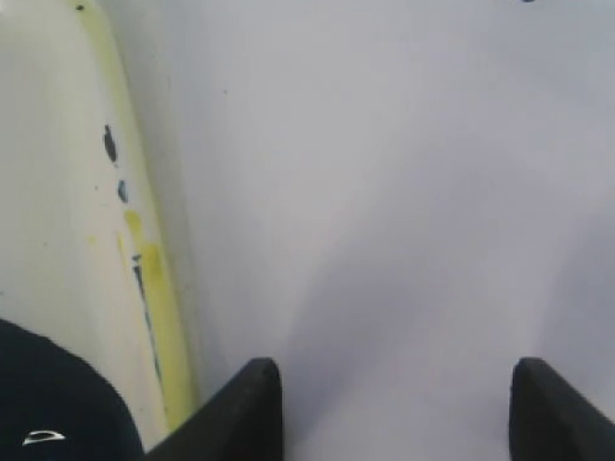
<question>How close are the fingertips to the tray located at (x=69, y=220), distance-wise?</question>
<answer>82 mm</answer>
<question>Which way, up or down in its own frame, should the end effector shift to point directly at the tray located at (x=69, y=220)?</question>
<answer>up</answer>
